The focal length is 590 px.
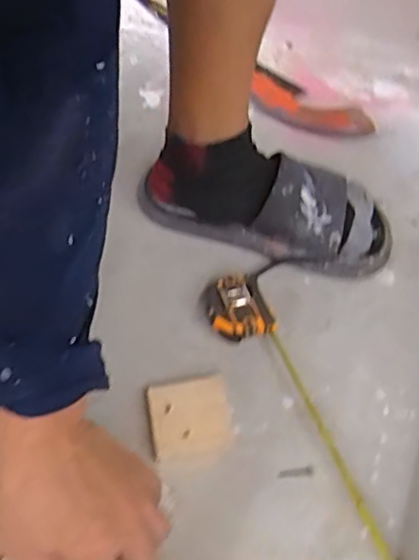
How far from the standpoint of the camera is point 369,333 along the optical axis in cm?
62.3

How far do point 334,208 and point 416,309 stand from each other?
0.496 ft

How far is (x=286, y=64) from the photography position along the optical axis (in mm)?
807

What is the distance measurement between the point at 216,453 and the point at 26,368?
239 millimetres

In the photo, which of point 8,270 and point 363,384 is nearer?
point 8,270

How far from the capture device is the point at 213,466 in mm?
537

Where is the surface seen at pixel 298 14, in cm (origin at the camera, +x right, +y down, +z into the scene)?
(13.2, -39.2, 86.4)

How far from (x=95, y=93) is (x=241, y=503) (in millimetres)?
366

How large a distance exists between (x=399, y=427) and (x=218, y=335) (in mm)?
197

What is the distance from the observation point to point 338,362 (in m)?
0.593

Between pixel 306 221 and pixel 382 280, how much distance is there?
12.0 cm

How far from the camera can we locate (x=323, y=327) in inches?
24.33

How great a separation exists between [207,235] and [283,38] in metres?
0.347

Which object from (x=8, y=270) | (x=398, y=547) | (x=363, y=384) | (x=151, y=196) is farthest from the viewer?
(x=151, y=196)

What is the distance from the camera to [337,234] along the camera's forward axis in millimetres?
601

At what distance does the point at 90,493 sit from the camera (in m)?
0.378

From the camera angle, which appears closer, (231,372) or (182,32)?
(182,32)

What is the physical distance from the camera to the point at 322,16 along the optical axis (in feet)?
2.877

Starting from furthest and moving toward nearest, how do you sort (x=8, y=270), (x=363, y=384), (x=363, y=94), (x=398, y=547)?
(x=363, y=94) > (x=363, y=384) > (x=398, y=547) > (x=8, y=270)

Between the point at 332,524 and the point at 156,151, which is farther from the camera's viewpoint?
the point at 156,151

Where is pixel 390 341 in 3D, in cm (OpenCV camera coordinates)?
(19.5, 6.6, 62.3)

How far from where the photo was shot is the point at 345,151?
0.729 metres

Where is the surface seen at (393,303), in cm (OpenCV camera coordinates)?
(20.8, 2.6, 65.0)
